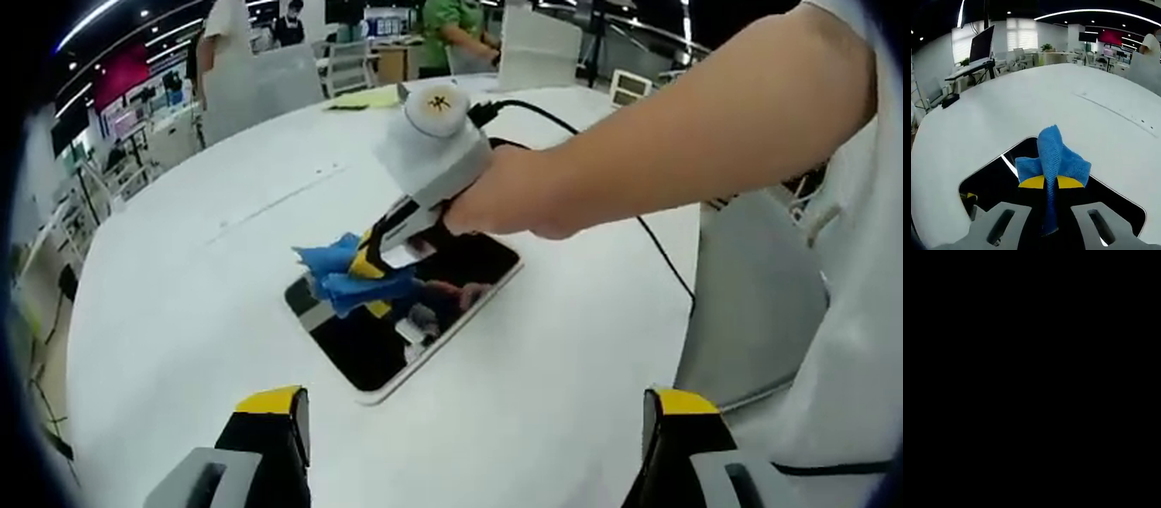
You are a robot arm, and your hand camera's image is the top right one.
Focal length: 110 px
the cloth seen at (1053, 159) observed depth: 11.2cm
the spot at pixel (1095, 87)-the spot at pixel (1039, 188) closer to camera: the spot at pixel (1039, 188)
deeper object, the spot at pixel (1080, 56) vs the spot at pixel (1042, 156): the spot at pixel (1080, 56)
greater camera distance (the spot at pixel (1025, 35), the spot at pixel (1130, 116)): the spot at pixel (1025, 35)
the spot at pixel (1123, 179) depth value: 10.4cm
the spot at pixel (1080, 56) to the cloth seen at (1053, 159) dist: 467.4cm
